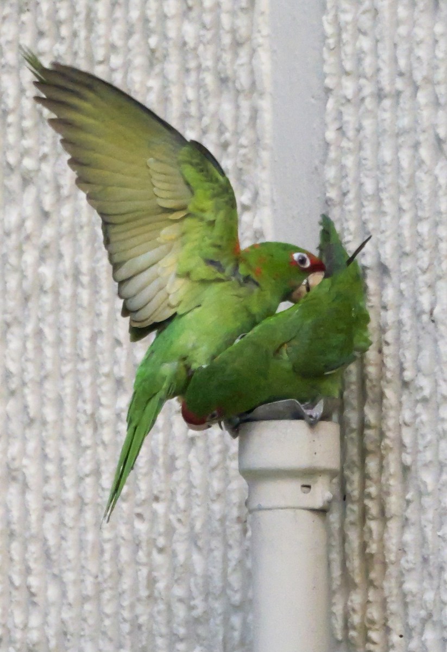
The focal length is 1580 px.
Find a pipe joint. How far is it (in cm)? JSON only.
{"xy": [289, 464], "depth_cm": 99.1}
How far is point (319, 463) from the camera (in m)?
1.00
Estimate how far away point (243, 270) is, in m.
1.05
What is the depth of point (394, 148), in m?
1.09
